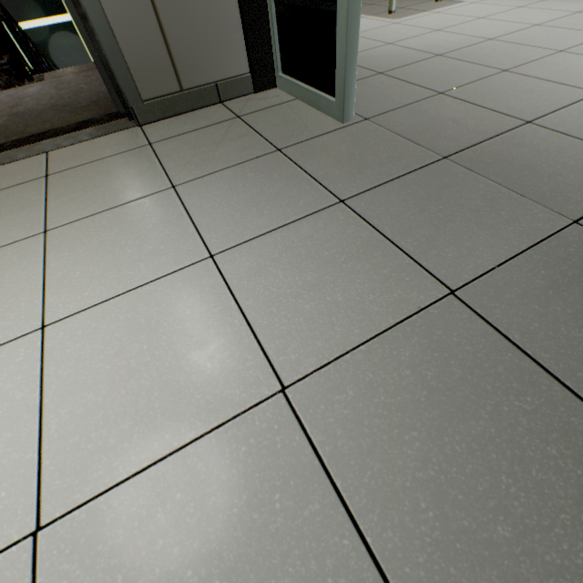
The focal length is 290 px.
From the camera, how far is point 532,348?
25.5 inches

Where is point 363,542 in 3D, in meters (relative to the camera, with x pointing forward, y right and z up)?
(0.47, 0.12, -0.41)

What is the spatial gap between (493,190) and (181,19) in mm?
1698

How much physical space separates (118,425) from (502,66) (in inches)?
101

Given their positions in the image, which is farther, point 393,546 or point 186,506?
point 186,506

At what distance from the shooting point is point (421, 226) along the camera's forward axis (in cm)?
93

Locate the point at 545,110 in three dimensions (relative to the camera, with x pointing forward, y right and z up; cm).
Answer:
(135, 117, 84)

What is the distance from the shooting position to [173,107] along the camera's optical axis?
1700 mm

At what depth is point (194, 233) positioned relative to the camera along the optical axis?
3.33ft

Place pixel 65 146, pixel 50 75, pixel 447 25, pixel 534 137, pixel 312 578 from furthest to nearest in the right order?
pixel 50 75 > pixel 447 25 > pixel 65 146 > pixel 534 137 > pixel 312 578

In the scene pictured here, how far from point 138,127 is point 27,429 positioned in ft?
5.40

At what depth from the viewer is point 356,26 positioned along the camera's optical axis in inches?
47.0

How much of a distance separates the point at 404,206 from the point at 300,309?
1.81ft

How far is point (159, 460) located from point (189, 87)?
6.26ft

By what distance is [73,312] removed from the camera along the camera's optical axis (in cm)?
84

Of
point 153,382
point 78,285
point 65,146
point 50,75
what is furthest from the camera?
point 50,75

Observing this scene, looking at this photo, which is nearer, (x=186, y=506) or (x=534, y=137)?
(x=186, y=506)

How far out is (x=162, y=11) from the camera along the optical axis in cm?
143

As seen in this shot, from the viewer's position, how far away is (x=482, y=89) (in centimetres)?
157

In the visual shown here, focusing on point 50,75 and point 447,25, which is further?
point 50,75

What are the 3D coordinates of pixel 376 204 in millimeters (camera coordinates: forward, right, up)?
(1023, 299, 305)

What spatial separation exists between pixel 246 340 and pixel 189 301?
223mm

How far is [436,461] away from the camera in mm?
531
